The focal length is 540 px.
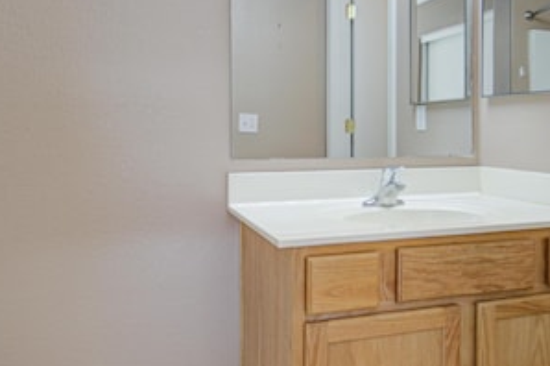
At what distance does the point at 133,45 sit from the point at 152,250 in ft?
2.05

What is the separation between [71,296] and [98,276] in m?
0.09

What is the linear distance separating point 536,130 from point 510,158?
6.1 inches

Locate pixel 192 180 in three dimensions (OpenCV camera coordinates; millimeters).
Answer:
(-254, -15, 1716)

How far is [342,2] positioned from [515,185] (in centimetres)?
87

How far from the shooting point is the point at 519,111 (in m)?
1.81

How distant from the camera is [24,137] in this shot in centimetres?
157

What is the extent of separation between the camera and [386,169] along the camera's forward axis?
5.97 ft

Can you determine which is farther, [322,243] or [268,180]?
[268,180]

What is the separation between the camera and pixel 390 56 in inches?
73.5

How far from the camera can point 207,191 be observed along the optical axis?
5.69 ft

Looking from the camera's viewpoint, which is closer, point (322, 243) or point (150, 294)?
point (322, 243)

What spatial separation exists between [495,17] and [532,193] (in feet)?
2.04

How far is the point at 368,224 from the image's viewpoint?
1.51 meters

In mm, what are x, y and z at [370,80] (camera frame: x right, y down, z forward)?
(334, -362, 1862)

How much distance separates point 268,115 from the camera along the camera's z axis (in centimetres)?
176

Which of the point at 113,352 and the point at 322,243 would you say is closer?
the point at 322,243

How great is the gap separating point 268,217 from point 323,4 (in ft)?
2.47

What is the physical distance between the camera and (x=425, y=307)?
138 cm

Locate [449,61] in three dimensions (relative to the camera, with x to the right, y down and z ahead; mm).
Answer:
(640, -445, 1923)

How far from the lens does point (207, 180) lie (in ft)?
5.68
